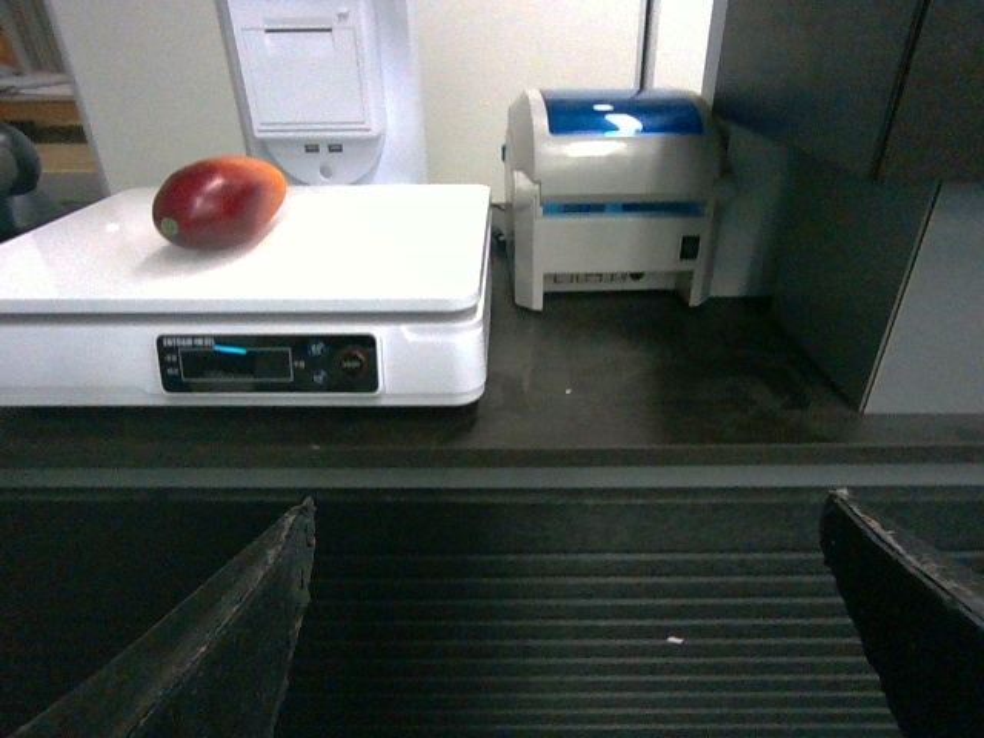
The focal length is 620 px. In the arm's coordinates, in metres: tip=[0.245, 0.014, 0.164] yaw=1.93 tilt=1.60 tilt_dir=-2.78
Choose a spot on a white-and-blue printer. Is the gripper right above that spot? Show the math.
White-and-blue printer: pixel (615, 191)
Where the gripper would land: below the picture
Gap right in the picture ≈ 0.075 m
Gap up in the picture ≈ 0.426 m
Picture right, in the arm's axes = (cos(yaw), sin(yaw)) = (cos(1.93), sin(1.93)) = (-0.352, 0.936)
Picture up, in the arm's axes = (-sin(yaw), cos(yaw)) = (-0.936, -0.352)
Move = gap right × picture right + gap up × picture up = 0.075 × (-0.352, 0.936) + 0.426 × (-0.936, -0.352) = (-0.425, -0.080) m
Goal = tip + move = (0.245, 0.014) + (-0.425, -0.080) = (-0.180, -0.066) m
Length of the move = √((-0.425)² + (-0.080)²) = 0.432 m
Lined up (within 0.02 m)? 0.432 ≥ 0.02, so no
